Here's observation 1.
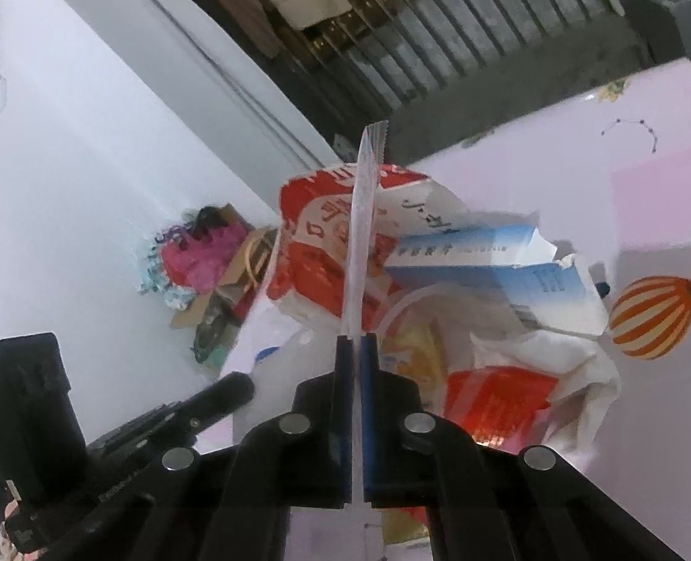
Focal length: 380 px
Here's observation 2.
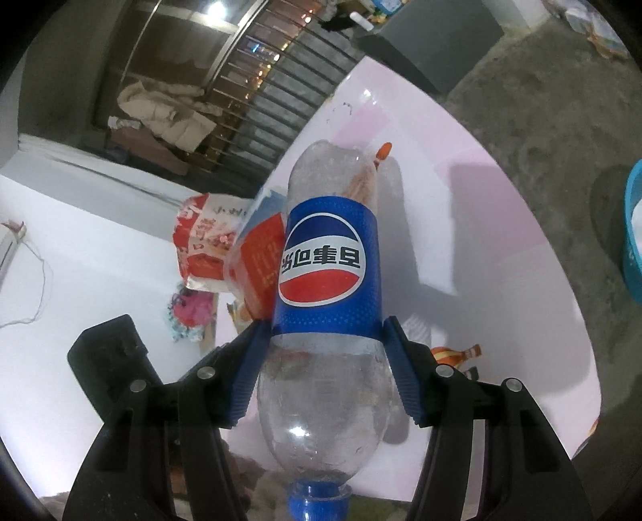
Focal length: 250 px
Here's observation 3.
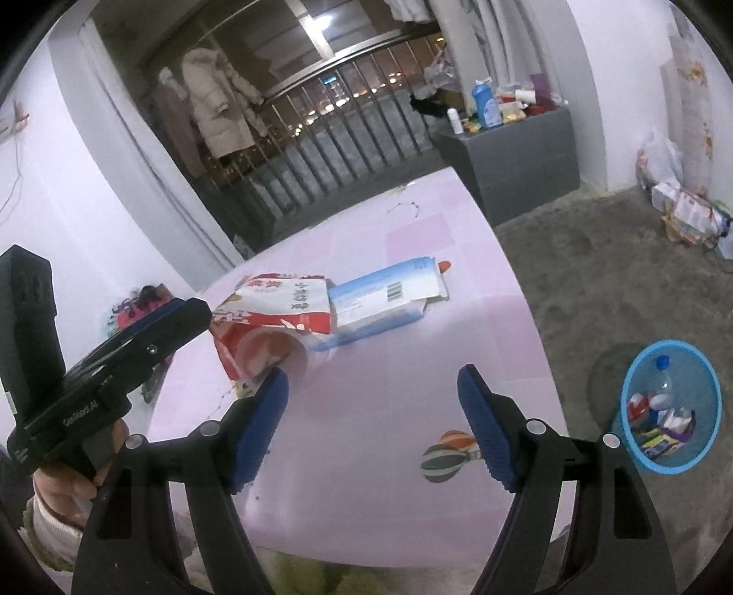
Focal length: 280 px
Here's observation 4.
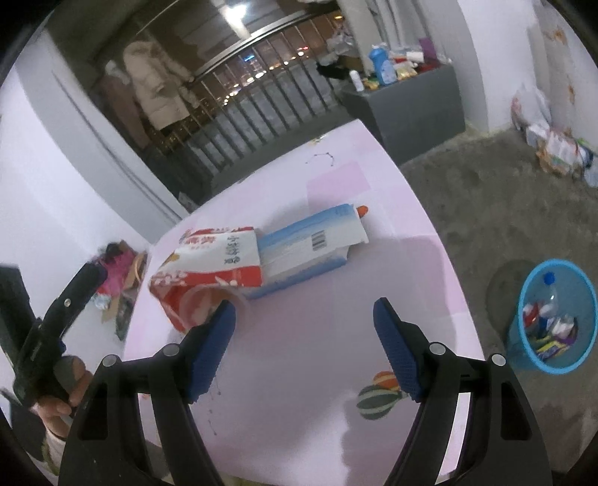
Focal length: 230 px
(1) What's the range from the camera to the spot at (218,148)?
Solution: 2.15 m.
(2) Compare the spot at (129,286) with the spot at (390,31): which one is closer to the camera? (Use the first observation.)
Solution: The spot at (129,286).
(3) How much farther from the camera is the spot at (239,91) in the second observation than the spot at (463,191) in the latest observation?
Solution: 0.99 m.
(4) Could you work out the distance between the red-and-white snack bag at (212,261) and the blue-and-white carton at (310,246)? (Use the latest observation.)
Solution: 0.11 m.
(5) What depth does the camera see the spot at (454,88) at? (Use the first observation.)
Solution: 1.98 m.
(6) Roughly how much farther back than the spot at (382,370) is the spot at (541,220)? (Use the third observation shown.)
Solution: 0.68 m.
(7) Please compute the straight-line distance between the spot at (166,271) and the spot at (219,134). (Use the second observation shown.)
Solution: 1.44 m.
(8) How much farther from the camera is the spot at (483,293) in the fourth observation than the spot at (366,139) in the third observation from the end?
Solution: 0.20 m.
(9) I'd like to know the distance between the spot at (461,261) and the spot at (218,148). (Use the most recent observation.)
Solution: 2.36 m.
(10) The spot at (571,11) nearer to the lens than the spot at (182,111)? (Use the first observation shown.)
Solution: No.
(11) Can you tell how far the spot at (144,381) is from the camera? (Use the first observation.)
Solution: 1.43 m.
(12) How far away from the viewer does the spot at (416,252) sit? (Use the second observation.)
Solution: 0.19 m.
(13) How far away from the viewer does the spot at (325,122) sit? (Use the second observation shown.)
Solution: 0.42 m.
